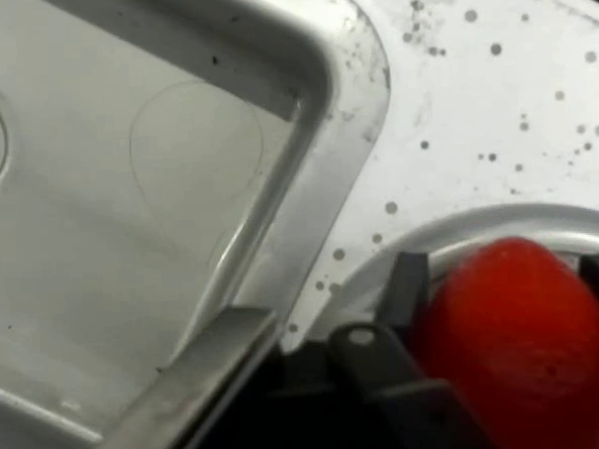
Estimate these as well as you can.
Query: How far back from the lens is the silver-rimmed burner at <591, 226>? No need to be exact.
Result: roughly 7 in
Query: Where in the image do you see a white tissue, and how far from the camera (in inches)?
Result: white tissue not visible
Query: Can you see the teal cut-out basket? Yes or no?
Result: no
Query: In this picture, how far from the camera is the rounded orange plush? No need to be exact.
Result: roughly 5 in
